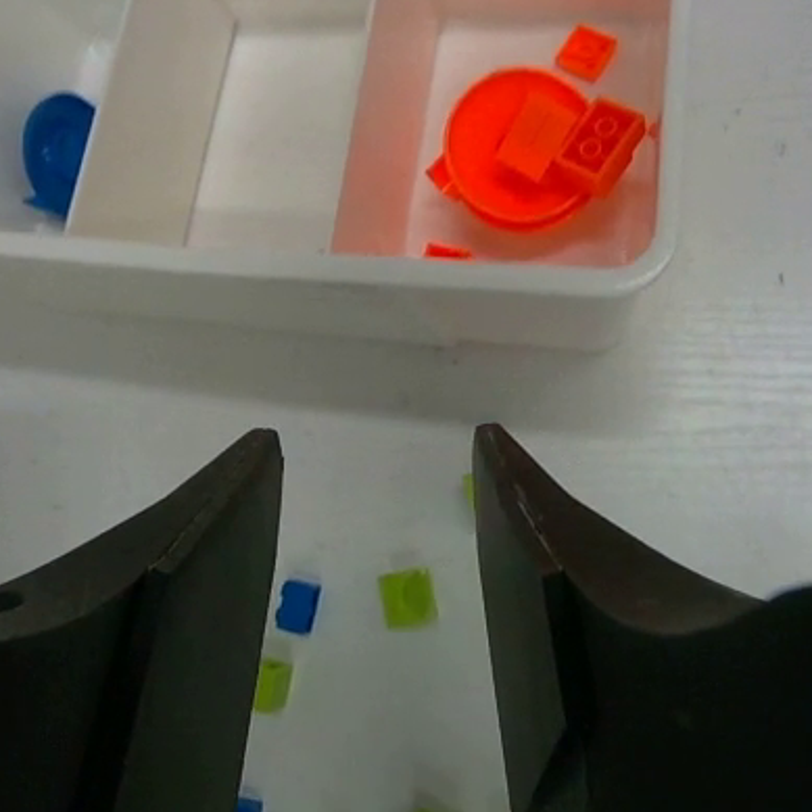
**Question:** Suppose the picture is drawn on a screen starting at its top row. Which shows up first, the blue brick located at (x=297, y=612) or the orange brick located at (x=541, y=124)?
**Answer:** the orange brick

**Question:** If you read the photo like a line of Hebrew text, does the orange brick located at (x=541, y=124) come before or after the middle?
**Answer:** before

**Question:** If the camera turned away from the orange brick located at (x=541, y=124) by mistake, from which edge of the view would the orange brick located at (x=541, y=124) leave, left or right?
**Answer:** right

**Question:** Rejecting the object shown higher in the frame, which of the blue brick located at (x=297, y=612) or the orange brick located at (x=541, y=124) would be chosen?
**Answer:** the blue brick

